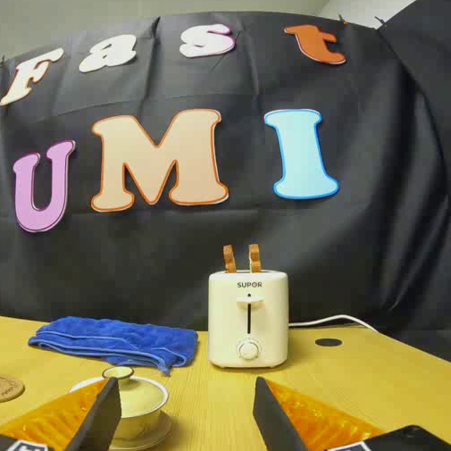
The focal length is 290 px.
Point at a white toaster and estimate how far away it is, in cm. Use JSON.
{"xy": [247, 344], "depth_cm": 41.2}
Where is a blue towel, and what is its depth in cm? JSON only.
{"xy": [132, 344], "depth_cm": 49.5}
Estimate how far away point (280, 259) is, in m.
0.687
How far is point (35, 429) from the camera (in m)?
0.079
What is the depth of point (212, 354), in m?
0.446
